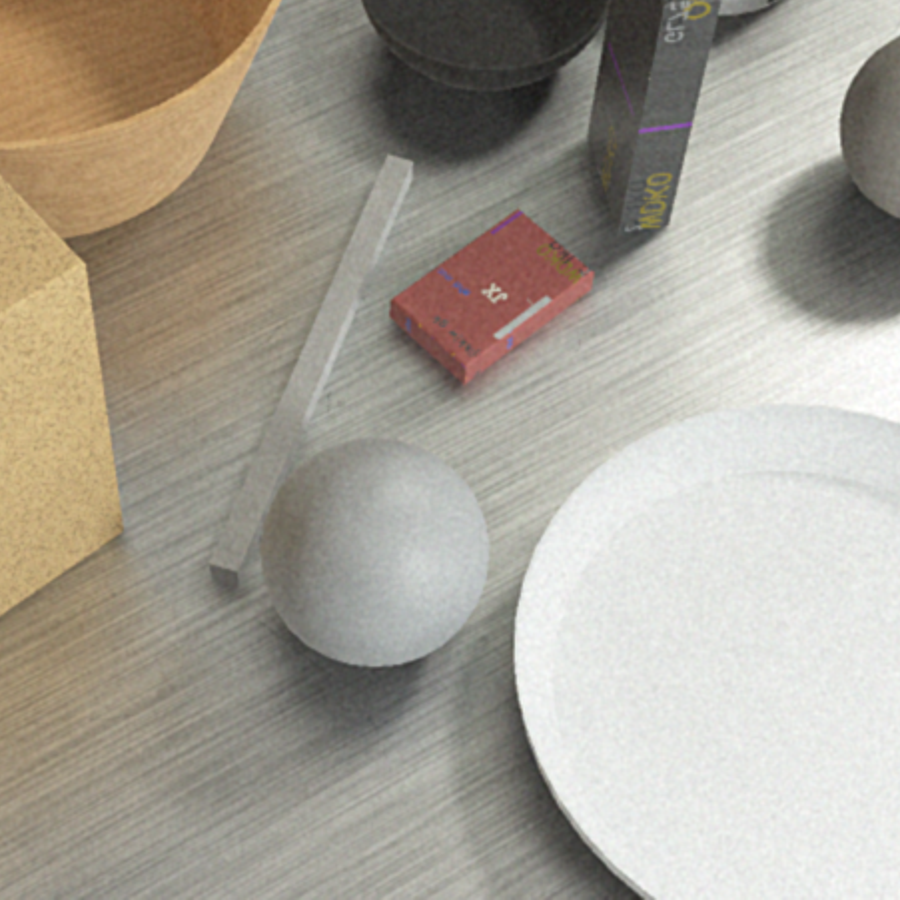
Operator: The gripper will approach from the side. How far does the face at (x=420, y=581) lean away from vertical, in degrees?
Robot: 40
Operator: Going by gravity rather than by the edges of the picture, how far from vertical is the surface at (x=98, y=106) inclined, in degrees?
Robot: 90
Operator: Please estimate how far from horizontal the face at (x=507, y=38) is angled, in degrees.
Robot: 0
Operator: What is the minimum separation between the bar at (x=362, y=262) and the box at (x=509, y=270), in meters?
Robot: 0.011
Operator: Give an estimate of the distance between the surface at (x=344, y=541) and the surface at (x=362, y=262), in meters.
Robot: 0.147
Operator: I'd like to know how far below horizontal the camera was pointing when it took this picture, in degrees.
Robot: 58
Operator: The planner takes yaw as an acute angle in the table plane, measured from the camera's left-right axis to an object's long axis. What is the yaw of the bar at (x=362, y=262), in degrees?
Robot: 73
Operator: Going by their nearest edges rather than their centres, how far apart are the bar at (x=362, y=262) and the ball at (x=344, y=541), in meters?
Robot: 0.014
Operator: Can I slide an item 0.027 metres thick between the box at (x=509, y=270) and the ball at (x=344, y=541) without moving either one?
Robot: yes
